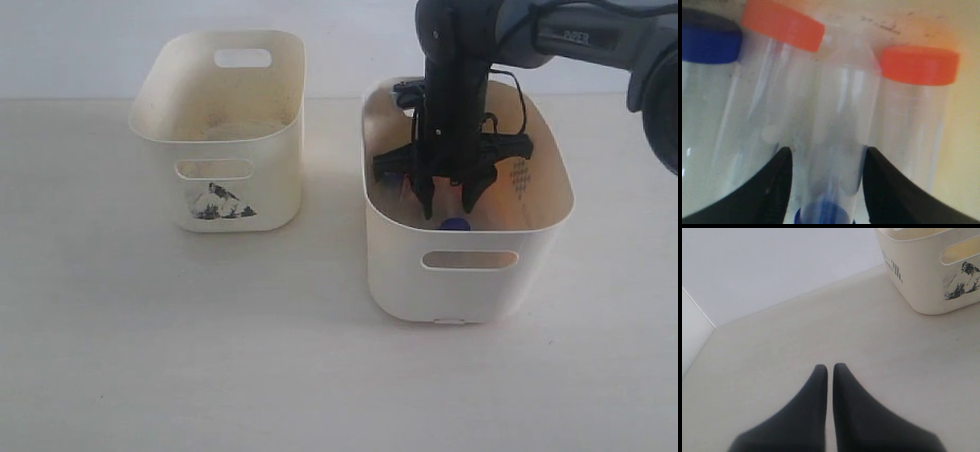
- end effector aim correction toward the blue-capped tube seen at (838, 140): 5 millimeters to the right / 14 millimeters up
